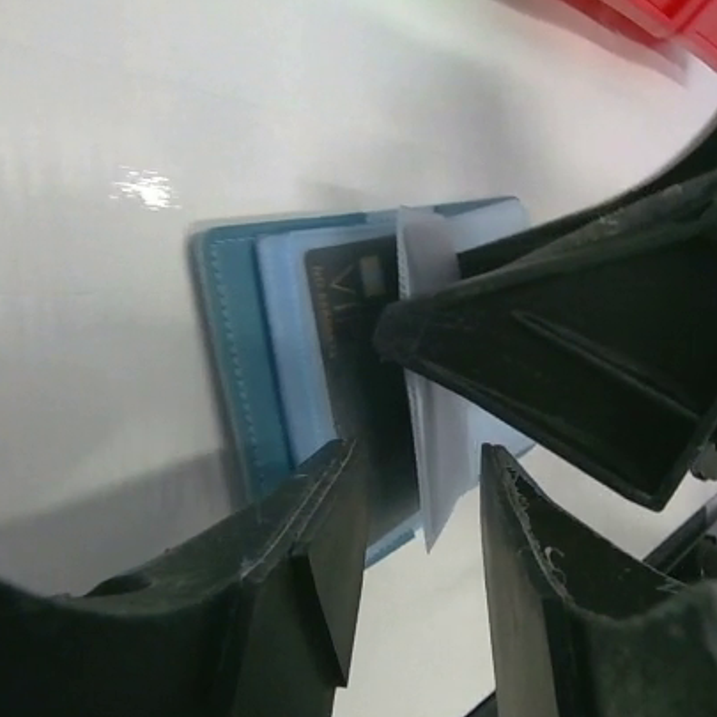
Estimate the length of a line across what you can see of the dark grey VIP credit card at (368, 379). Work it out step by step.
Physical size ≈ 8.9 cm
Opposite edges: (349, 245), (390, 531)
Size in the image = √((390 - 349)² + (531 - 245)²) = 289 px
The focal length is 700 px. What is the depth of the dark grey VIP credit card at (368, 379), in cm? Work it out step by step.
Distance from the camera = focal length · physical size / size in the image = 700 · 8.9 / 289 = 21.6 cm
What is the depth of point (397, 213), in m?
0.221
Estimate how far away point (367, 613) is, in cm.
22.5
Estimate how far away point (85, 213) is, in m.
0.144
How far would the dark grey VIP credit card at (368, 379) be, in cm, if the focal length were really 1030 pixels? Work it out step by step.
Distance from the camera = focal length · physical size / size in the image = 1030 · 8.9 / 289 = 31.7 cm
